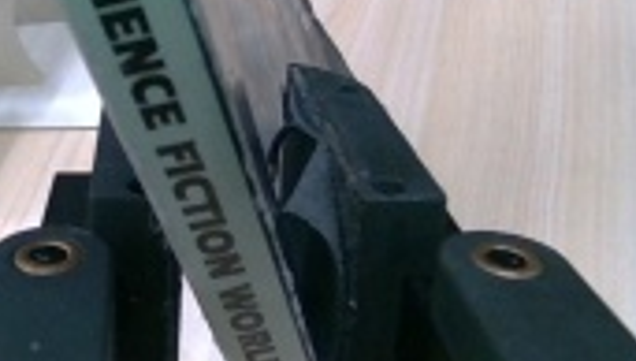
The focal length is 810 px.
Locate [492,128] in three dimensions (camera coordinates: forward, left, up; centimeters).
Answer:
(34.2, -6.8, 2.2)

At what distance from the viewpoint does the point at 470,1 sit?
39.1cm

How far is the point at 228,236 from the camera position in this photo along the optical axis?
7.3 centimetres

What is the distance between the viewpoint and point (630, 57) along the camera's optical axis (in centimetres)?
34.8

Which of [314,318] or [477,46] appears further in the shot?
[477,46]

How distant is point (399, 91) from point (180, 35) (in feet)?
1.024

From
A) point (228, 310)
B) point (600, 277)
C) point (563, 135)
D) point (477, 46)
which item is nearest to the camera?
point (228, 310)

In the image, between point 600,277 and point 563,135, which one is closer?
point 600,277

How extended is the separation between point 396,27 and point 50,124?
0.598 feet

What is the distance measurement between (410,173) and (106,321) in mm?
37

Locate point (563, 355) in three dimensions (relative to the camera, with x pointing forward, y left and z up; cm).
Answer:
(6.8, -1.8, -1.3)

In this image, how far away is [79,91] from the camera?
1.364 ft

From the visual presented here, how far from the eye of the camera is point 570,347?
0.069m

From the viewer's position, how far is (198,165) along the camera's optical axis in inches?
2.64

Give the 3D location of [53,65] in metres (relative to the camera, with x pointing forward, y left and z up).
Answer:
(0.437, 0.149, 0.065)

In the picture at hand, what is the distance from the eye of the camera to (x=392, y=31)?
391mm

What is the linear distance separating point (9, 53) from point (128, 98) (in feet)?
1.188

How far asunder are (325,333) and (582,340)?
2.8cm

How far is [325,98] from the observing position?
108mm

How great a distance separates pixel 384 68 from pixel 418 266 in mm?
298

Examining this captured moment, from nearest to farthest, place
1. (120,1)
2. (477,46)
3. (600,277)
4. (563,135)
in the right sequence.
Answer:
(120,1)
(600,277)
(563,135)
(477,46)

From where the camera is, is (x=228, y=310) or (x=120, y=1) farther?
(x=228, y=310)

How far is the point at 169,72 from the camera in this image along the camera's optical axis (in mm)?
60
